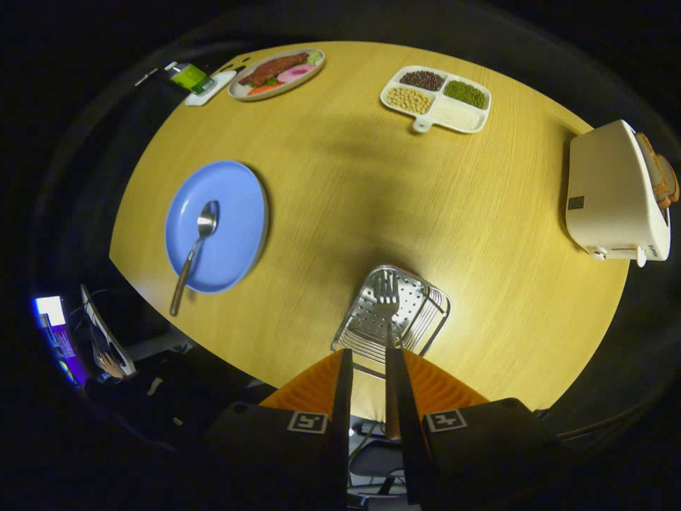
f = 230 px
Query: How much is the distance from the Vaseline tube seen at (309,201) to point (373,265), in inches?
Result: There isn't a Vaseline tube in this view.
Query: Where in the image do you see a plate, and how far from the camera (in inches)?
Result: (232,220), 12.2 inches
